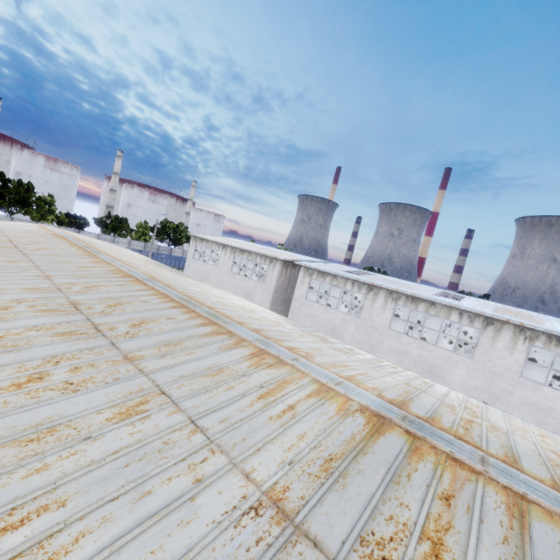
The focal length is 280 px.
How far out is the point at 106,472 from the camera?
363 centimetres

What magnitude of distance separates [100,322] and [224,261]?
2661cm

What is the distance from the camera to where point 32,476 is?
3.41 m

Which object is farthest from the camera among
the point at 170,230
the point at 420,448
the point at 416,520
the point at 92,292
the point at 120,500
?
the point at 170,230

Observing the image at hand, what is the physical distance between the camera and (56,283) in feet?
34.1

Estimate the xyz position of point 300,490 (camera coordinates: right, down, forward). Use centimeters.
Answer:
(28, 290, 386)

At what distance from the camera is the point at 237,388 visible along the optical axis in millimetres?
5898

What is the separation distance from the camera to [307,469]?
13.8 ft

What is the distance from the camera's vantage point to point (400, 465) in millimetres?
4602

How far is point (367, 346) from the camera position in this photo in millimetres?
22594

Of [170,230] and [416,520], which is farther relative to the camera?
[170,230]

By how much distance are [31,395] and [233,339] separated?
4.55 meters

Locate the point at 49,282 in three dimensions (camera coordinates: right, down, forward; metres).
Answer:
(-8.52, 0.08, 10.35)

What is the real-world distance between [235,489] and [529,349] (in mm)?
20309

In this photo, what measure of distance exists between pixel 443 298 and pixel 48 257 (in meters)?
24.4

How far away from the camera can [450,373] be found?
19.0 meters

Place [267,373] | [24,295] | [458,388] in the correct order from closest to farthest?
[267,373]
[24,295]
[458,388]

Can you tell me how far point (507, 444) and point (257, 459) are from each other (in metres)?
6.14

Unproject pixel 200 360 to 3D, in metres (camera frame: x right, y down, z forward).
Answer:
(-1.92, 1.94, 6.79)

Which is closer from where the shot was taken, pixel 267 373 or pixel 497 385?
pixel 267 373

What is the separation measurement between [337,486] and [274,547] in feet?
4.16

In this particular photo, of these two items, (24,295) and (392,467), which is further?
(24,295)

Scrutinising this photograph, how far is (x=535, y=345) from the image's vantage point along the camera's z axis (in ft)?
54.3
